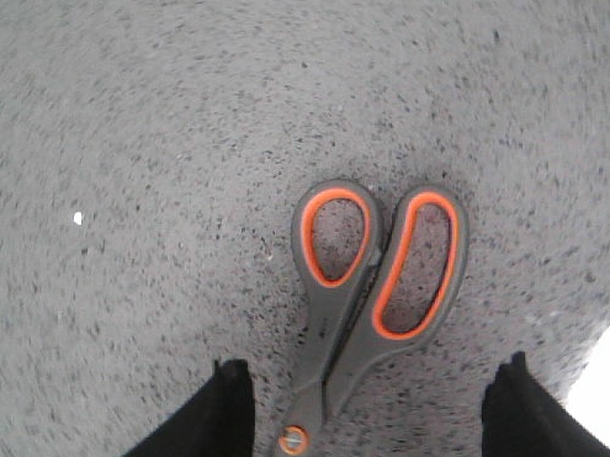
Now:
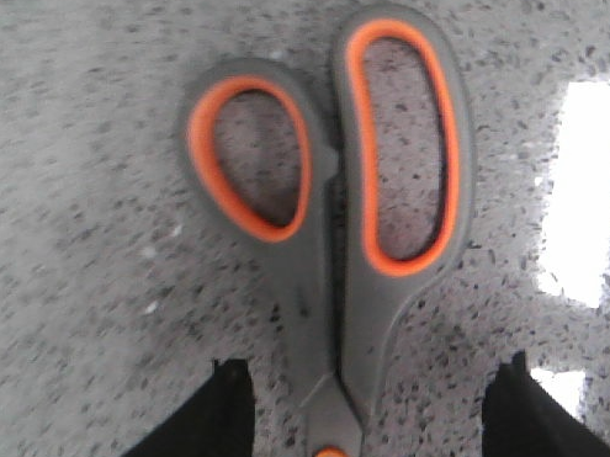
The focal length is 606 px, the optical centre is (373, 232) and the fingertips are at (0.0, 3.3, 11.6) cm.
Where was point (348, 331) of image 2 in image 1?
[341, 359]
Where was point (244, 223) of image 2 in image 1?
[311, 269]
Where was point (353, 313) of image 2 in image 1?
[348, 349]
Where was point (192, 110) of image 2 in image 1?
[311, 196]
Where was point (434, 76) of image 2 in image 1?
[452, 236]
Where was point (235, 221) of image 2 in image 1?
[305, 266]
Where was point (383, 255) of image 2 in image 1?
[381, 324]
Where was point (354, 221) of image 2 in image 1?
[373, 295]
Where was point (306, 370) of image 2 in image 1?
[306, 372]
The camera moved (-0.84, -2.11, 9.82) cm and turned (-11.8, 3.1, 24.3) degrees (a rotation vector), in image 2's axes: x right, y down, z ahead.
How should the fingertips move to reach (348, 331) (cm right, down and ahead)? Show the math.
Match in image 1: (341, 359)
Lens distortion: small
Corrected for the turn = (341, 359) rotated by (11.8, -3.1, -24.3) degrees = (338, 245)
Shift in y = 245 − 331 = -86 px
Pixels from centre = 245 − 232 = 13 px
Depth = (focal length × move down − pixels from centre × move ahead) / shift = (606 × (-2.11) − 13 × 9.82) / (-86) = (-1278.66 − 127.66) / (-86) = -1406.32 / (-86) = 16.4 cm
Right of the camera = (x − centre x) × depth / focal length = (348 − 373) × 16.4 / 606 = -0.7 cm
Down from the camera = (y − centre y) × depth / focal length = (331 − 232) × 16.4 / 606 = 2.7 cm
Offset = (right, down, depth) − fingertips = (-0.7, 2.7, 16.4) − (0.0, 3.3, 11.6) = (-0.7, -0.6, 4.8) cm
Is that point where the fingertips would close? no
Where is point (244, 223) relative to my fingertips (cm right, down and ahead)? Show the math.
Match in image 1: (311, 269)
Lens distortion: small
Corrected for the turn = (311, 269) rotated by (11.8, -3.1, -24.3) degrees = (273, 177)
Shift in y = 177 − 223 = -46 px
Pixels from centre = 177 − 232 = -55 px
Depth = (focal length × move down − pixels from centre × move ahead) / shift = (606 × (-2.11) − (-55) × 9.82) / (-46) = (-1278.66 − (-540.1)) / (-46) = -738.56 / (-46) = 16.1 cm
Right of the camera = (x − centre x) × depth / focal length = (244 − 373) × 16.1 / 606 = -3.4 cm
Down from the camera = (y − centre y) × depth / focal length = (223 − 232) × 16.1 / 606 = -0.2 cm
Offset = (right, down, depth) − fingertips = (-3.4, -0.2, 16.1) − (0.0, 3.3, 11.6) = (-3.4, -3.5, 4.5) cm
Is that point where the fingertips would close? no
